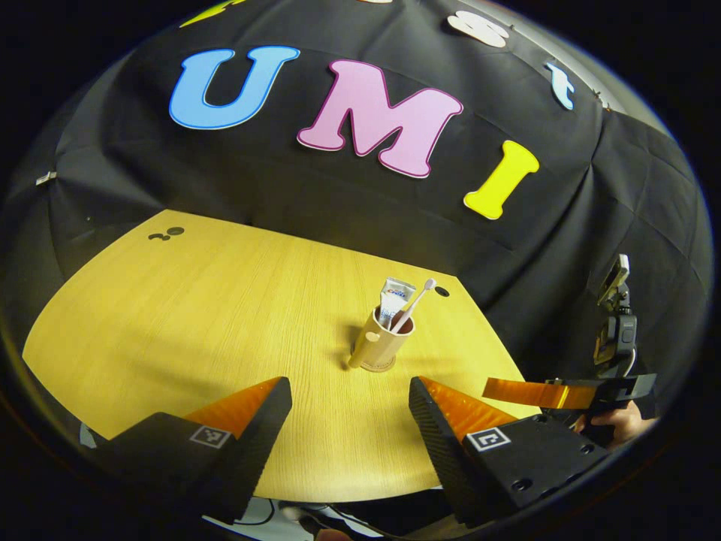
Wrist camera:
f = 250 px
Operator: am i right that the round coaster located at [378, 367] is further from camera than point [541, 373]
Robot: No.
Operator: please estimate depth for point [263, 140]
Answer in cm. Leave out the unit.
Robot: 48.4
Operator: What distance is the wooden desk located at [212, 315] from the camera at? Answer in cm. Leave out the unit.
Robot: 36.1
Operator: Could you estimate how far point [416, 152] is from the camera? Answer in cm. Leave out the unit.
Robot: 54.2
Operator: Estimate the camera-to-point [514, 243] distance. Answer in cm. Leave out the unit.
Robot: 72.2
